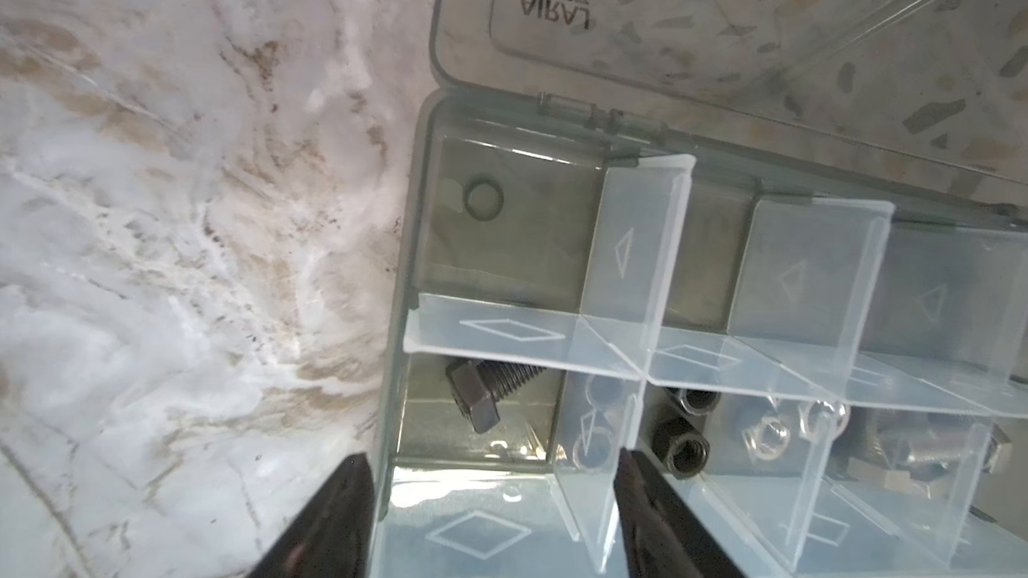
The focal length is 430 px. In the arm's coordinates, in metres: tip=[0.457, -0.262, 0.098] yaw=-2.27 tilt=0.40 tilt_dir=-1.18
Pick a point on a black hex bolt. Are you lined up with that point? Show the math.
Black hex bolt: at (482, 380)
Spot straight below the gripper: (453, 345)
Gap right in the picture ~ 0.010 m
Gap up in the picture ~ -0.009 m
Picture right, in the arm's axes = (cos(yaw), sin(yaw)) = (cos(-2.27), sin(-2.27)) = (-0.644, -0.765)
Picture up, in the arm's axes = (-sin(yaw), cos(yaw)) = (0.765, -0.644)
Move = gap right * picture right + gap up * picture up = 0.010 * (-0.644, -0.765) + (-0.009) * (0.765, -0.644) = (-0.013, -0.002) m
New position = tip + move = (0.457, -0.262) + (-0.013, -0.002) = (0.444, -0.264) m
Distance to move = sqrt((-0.013)**2 + (-0.002)**2) = 0.013 m
Lined up (within 0.02 m)? 0.013 < 0.02, so yes
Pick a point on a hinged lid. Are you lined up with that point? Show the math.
Hinged lid: at (850, 5)
Spot straight below the gripper: (453, 345)
Gap right in the picture ~ 0.177 m
Gap up in the picture ~ 0.134 m
Picture right, in the arm's axes = (cos(yaw), sin(yaw)) = (cos(-2.27), sin(-2.27)) = (-0.644, -0.765)
Picture up, in the arm's axes = (-sin(yaw), cos(yaw)) = (0.765, -0.644)
Move = gap right * picture right + gap up * picture up = 0.177 * (-0.644, -0.765) + 0.134 * (0.765, -0.644) = (-0.011, -0.222) m
New position = tip + move = (0.457, -0.262) + (-0.011, -0.222) = (0.446, -0.484) m
Distance to move = sqrt((-0.011)**2 + (-0.222)**2) = 0.222 m
Lined up (within 0.02 m)? 0.222 >= 0.02, so no
